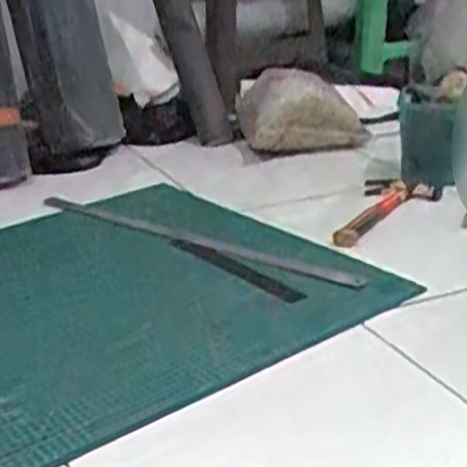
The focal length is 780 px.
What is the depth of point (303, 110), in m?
1.490
